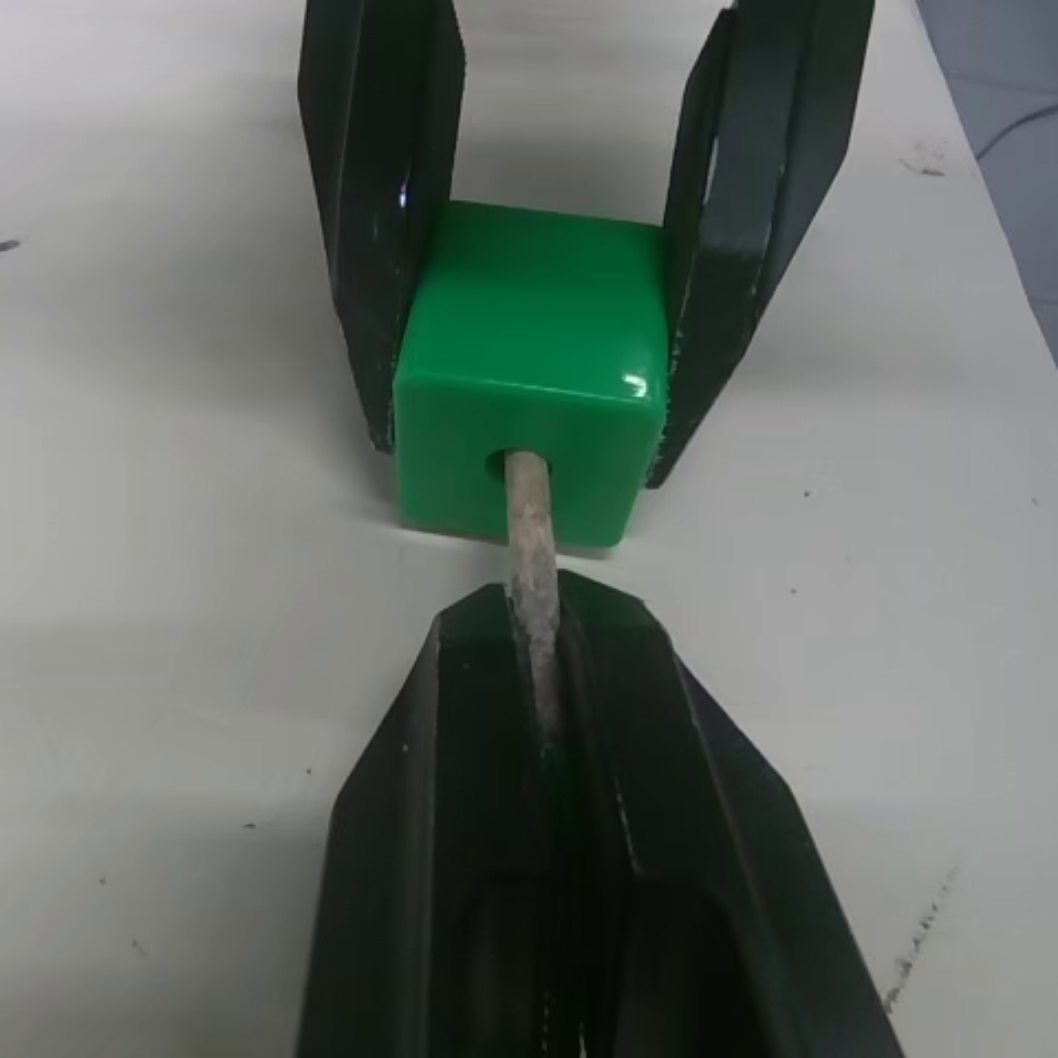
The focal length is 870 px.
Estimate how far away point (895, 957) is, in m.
0.084
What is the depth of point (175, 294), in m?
0.121
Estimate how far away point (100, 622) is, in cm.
9.6
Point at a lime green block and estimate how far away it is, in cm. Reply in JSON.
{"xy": [536, 325], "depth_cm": 8.9}
